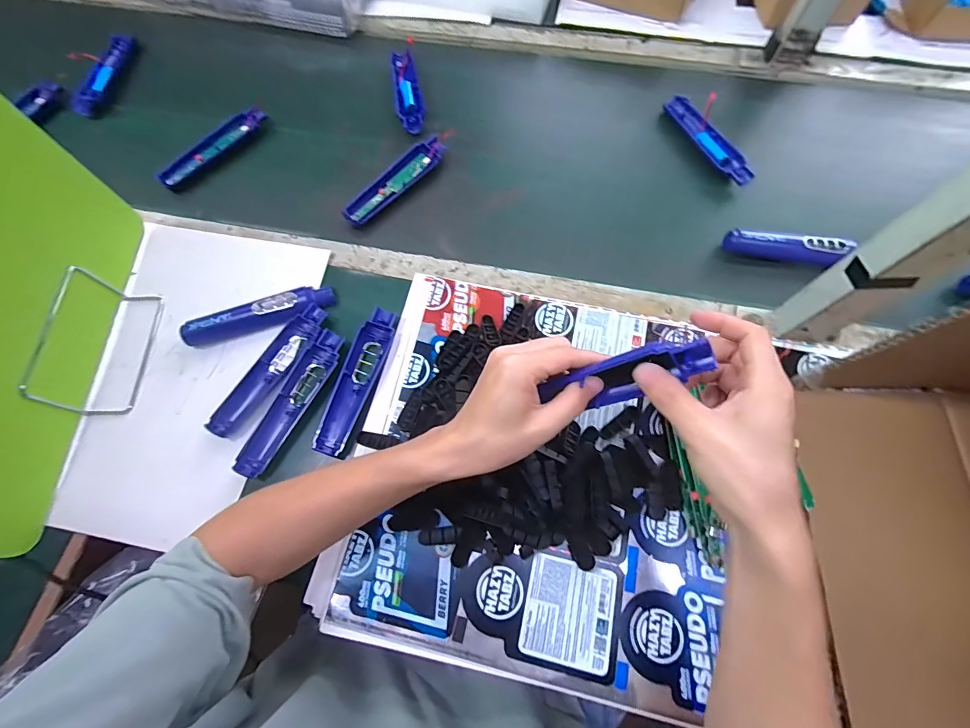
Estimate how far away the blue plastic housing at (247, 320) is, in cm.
49.6
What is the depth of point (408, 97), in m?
0.621
